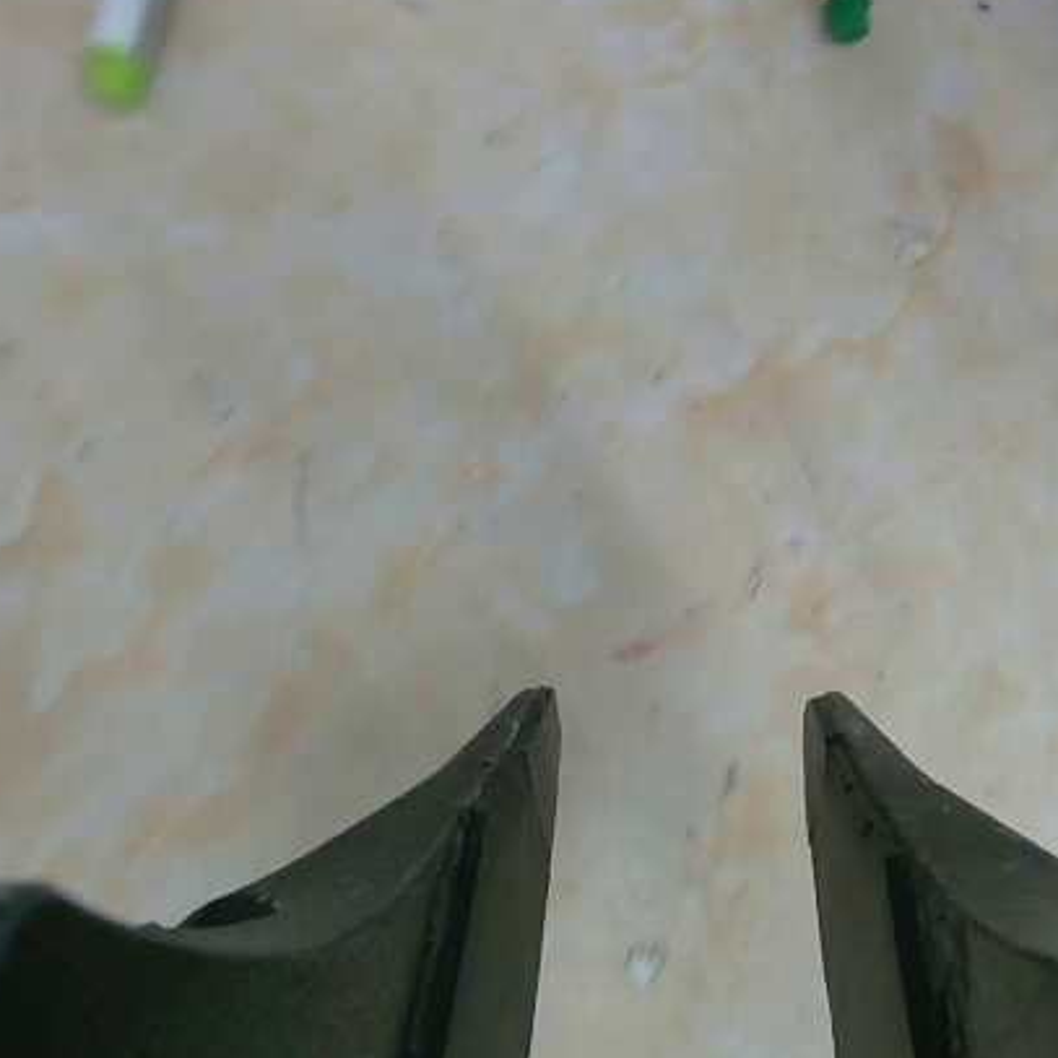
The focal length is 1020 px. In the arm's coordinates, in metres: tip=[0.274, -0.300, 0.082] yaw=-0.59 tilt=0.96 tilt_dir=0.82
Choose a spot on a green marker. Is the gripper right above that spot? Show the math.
Green marker: at (120, 61)
Where the gripper would land: (616, 701)
Offset right in the picture ≈ -0.097 m
Offset up in the picture ≈ 0.119 m
Picture right, in the arm's axes = (cos(yaw), sin(yaw)) = (cos(-0.59), sin(-0.59)) = (0.831, -0.556)
Picture up, in the arm's axes = (-sin(yaw), cos(yaw)) = (0.556, 0.831)
Move = offset right × picture right + offset up × picture up = -0.097 × (0.831, -0.556) + 0.119 × (0.556, 0.831) = (-0.014, 0.153) m
Goal = tip + move = (0.274, -0.300) + (-0.014, 0.153) = (0.260, -0.147) m
Length of the move = √((-0.014)² + 0.153²) = 0.154 m
Lined up (within 0.02 m)? 0.154 ≥ 0.02, so no
